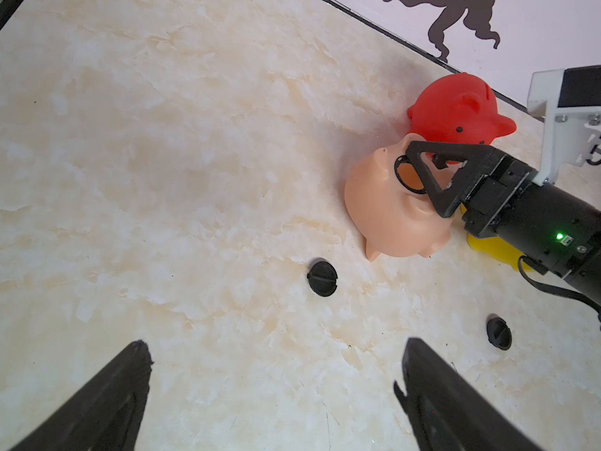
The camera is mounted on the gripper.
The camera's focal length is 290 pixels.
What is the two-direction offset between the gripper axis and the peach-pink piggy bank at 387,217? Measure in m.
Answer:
Right: 0.114m, down: 0.065m
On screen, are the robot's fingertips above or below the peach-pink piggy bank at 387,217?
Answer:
Below
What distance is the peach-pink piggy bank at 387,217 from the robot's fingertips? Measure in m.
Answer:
Approx. 0.229m
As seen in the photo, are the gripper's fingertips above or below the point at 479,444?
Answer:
Above
